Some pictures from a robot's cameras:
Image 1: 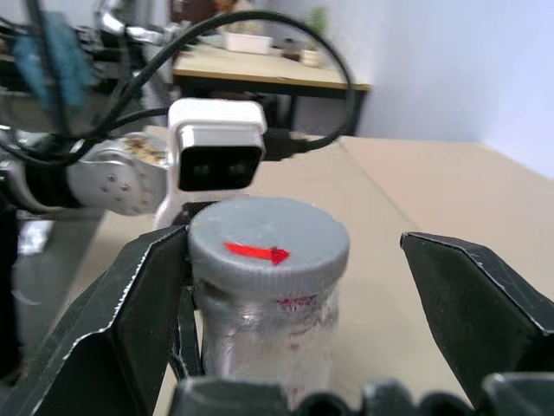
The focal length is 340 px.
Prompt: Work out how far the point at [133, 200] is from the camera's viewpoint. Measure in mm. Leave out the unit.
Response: 266

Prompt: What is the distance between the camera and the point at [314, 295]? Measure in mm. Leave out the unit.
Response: 92

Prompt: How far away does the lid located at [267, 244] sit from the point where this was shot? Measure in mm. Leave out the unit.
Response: 95

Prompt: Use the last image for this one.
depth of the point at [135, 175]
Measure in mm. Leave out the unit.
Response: 258

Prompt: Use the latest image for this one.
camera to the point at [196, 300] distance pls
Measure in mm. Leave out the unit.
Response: 97

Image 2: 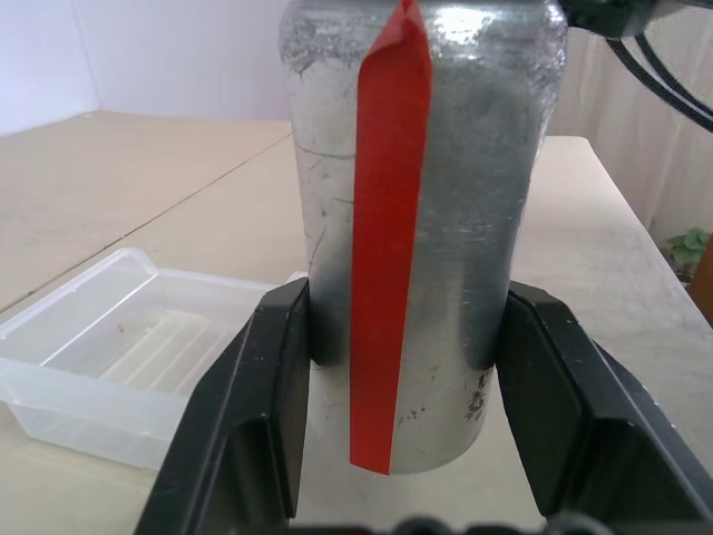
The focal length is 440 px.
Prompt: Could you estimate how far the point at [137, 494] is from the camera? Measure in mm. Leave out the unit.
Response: 156

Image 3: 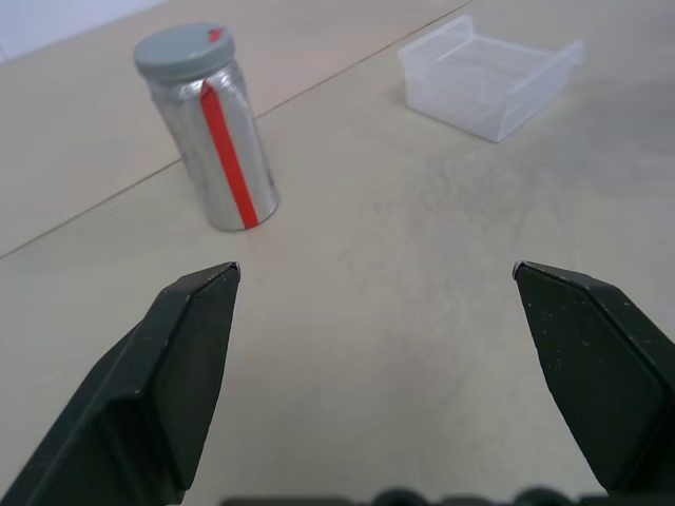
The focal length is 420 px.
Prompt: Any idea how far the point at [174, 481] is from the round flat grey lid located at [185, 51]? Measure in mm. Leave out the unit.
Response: 190

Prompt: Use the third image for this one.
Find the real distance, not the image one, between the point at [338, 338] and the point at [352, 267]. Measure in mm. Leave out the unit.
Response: 46

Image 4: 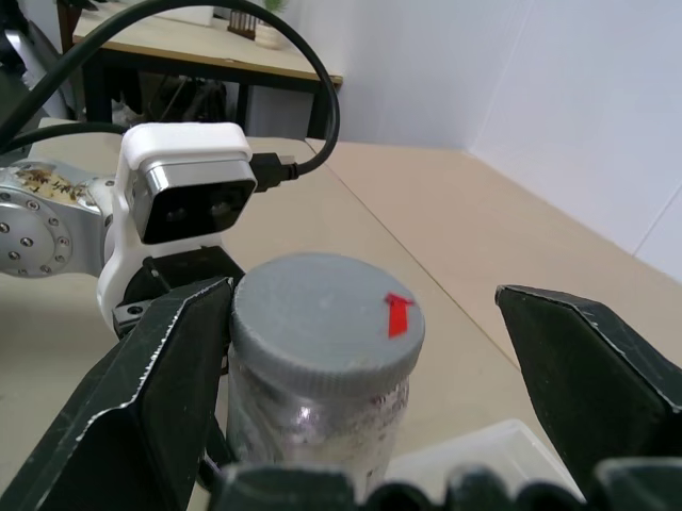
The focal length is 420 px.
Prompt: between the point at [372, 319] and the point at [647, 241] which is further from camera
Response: point at [647, 241]

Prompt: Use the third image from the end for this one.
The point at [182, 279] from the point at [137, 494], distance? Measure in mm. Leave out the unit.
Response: 117

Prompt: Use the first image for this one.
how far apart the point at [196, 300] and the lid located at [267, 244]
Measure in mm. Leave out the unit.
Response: 26

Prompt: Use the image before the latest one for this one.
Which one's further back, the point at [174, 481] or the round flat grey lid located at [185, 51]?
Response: round flat grey lid located at [185, 51]

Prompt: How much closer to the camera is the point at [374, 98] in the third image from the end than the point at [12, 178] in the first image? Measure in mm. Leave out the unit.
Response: 210

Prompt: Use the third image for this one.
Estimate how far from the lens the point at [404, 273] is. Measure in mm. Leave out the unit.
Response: 224

